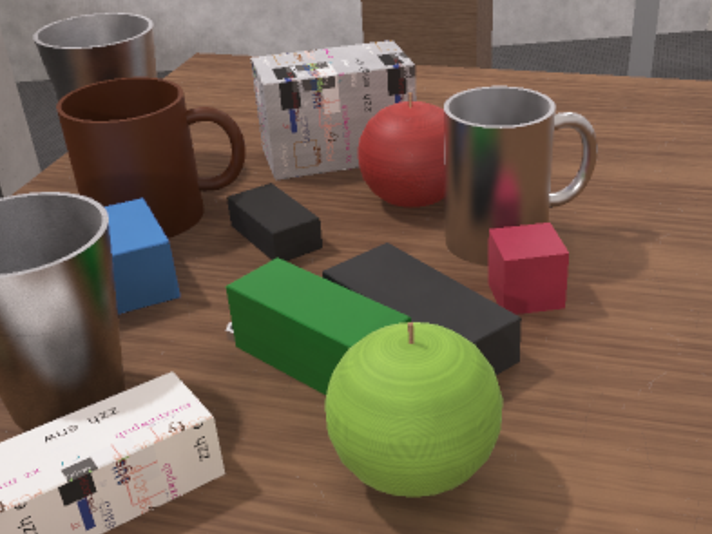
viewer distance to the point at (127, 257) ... 0.576m
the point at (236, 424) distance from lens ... 0.492m
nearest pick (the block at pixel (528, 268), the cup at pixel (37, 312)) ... The cup
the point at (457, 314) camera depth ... 0.511m
